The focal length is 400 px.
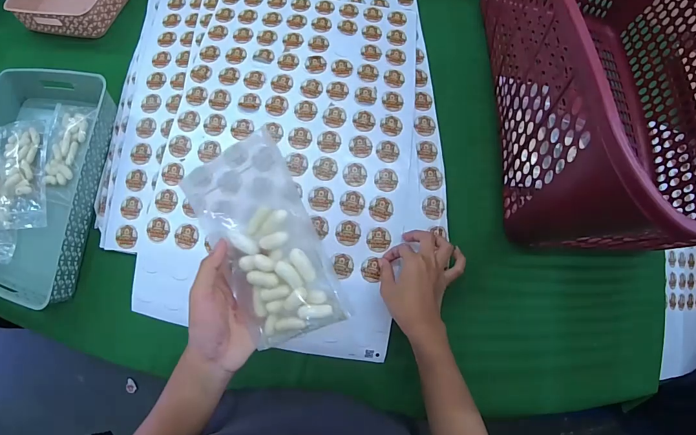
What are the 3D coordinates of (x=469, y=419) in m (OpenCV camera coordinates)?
(0.133, 0.213, 0.367)

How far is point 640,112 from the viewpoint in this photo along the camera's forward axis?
561 millimetres

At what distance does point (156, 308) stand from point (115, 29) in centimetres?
45.3

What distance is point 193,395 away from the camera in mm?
292

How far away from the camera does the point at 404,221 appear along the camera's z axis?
19.60 inches

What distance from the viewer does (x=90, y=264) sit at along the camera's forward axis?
1.444ft

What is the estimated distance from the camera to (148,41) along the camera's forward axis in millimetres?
515

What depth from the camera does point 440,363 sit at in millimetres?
382

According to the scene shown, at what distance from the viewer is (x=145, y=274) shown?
44.7 centimetres

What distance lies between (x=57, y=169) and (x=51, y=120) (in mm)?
85

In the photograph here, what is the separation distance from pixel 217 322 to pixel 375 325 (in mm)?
219

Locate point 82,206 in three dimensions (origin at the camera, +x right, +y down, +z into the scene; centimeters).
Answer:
(-33.3, -0.6, 42.1)

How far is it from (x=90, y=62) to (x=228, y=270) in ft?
1.49

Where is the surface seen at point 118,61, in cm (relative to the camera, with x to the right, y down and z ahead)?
(-35.0, -23.6, 50.2)

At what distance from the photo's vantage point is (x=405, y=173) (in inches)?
20.12

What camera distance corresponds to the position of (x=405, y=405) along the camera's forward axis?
425 mm
